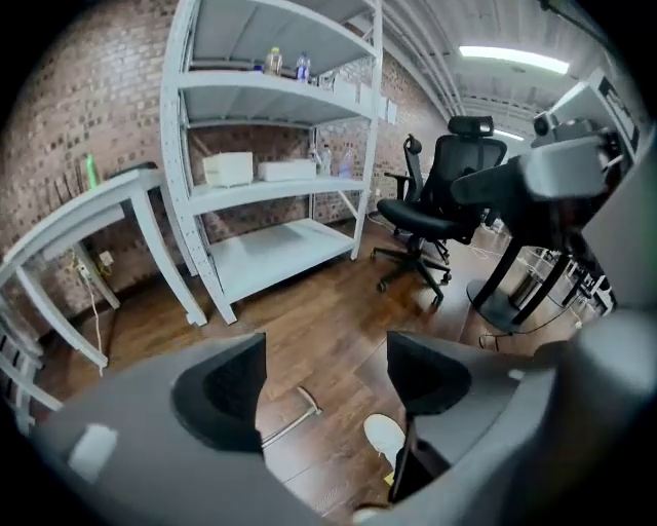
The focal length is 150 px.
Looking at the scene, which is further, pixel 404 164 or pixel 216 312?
pixel 404 164

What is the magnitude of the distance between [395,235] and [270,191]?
1.511 m

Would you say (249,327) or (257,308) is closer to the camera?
(249,327)

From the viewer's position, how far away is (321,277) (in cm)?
99.8

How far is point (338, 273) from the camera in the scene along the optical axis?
3.443 ft

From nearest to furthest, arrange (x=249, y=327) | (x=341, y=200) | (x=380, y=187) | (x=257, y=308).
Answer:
(x=249, y=327)
(x=257, y=308)
(x=341, y=200)
(x=380, y=187)

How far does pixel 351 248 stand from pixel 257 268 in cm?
64.2

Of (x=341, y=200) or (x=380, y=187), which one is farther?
(x=380, y=187)

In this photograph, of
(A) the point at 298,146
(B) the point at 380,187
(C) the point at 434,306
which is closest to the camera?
(C) the point at 434,306

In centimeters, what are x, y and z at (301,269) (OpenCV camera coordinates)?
(-15.0, 4.8, 83.5)

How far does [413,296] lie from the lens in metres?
0.914

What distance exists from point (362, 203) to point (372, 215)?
1301mm

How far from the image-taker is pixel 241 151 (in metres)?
0.810

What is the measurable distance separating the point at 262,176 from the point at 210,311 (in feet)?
2.451

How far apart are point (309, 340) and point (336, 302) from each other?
26.5 cm

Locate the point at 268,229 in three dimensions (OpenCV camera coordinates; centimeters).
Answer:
(-46.5, -24.2, 114.1)

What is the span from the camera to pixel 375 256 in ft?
4.154

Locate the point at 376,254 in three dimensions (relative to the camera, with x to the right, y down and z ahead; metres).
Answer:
(0.409, -0.057, 1.302)

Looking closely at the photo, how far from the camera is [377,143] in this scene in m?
1.571

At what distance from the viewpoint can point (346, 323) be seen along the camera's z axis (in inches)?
28.84

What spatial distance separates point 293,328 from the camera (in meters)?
0.684

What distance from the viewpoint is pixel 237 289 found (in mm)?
628

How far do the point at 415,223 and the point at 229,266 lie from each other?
0.992 m
